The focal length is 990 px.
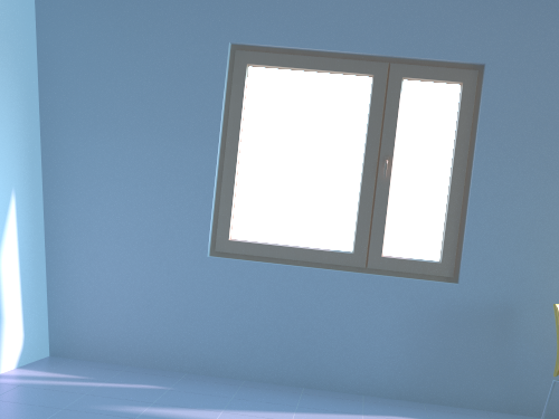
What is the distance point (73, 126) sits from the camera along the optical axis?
5954 millimetres

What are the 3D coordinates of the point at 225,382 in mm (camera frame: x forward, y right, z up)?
(5719, -316, -1010)

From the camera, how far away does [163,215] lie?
19.4 feet

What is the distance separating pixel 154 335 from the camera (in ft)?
19.4

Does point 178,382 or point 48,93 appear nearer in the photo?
point 178,382

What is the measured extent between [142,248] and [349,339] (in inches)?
52.9

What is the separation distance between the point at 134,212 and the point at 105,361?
3.02ft

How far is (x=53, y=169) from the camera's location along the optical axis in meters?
5.96

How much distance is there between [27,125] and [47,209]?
537 mm

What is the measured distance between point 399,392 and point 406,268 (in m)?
0.73

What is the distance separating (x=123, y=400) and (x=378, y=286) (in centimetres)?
170

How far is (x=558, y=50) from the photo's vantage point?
18.8 feet

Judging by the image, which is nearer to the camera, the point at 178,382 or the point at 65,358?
the point at 178,382

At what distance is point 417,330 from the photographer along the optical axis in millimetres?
5773

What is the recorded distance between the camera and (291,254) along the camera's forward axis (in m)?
5.89

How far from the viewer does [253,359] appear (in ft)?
19.2

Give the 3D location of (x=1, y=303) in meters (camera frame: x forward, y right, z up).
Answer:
(5.20, -1.48, -0.50)

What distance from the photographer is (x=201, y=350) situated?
231 inches

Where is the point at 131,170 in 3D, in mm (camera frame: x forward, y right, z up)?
(5922, -886, 233)

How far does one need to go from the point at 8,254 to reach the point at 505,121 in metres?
2.88
